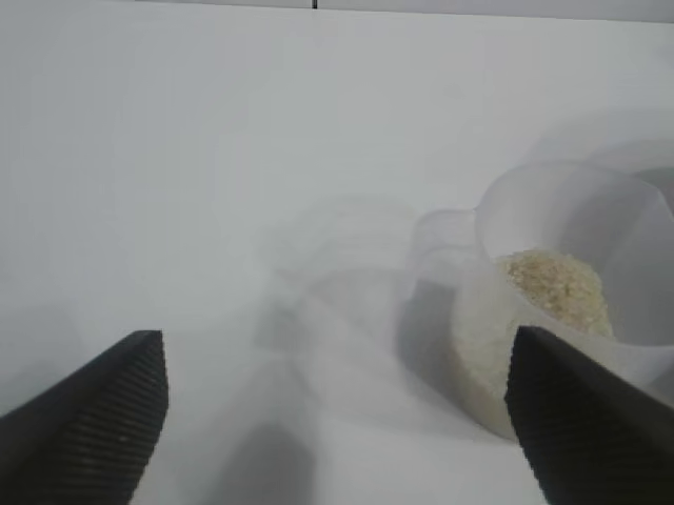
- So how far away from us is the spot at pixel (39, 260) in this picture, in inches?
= 10.1
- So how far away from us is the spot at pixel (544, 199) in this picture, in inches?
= 8.1
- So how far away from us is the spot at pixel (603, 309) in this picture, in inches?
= 8.0
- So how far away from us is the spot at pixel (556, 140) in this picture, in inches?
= 13.1
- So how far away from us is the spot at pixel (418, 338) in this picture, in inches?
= 9.5
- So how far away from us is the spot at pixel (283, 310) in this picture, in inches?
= 9.7
